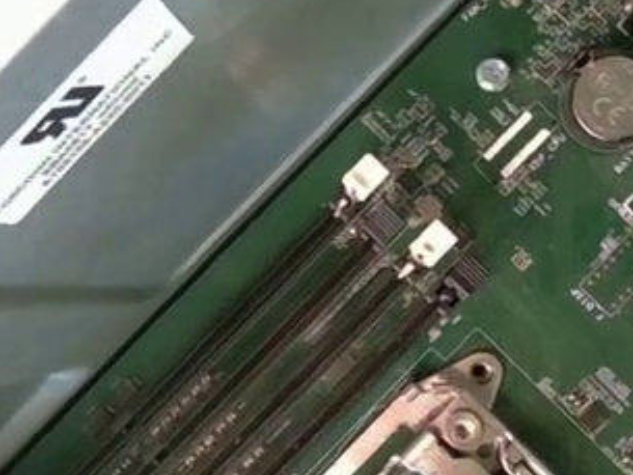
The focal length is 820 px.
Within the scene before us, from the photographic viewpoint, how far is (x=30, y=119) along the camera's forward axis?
0.080 m

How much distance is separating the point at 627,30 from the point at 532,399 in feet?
0.294

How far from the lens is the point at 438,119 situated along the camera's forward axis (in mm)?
194

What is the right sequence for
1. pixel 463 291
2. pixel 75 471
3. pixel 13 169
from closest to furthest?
1. pixel 13 169
2. pixel 463 291
3. pixel 75 471

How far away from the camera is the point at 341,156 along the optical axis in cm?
19.4

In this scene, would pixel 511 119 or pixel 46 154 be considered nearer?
pixel 46 154

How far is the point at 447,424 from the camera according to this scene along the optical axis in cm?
18.1

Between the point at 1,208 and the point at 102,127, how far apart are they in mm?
14

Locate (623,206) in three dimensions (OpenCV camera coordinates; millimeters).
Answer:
(72, -7, 189)

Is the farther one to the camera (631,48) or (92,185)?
(631,48)

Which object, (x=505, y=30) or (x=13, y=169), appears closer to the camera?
(x=13, y=169)

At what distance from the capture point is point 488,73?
0.192m

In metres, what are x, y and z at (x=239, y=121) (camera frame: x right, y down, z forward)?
(-0.012, -0.019, 0.137)

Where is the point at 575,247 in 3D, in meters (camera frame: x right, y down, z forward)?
(0.061, 0.002, 0.189)

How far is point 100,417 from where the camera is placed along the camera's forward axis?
0.193 m

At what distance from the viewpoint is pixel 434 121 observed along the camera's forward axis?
194 mm

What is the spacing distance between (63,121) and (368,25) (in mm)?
83

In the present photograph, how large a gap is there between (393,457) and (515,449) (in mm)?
28

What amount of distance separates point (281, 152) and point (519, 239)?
5.9cm

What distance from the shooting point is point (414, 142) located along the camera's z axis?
0.194m

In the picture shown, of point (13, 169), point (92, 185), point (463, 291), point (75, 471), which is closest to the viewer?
point (13, 169)

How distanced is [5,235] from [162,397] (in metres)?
0.101

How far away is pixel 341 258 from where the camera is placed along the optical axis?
0.620 ft
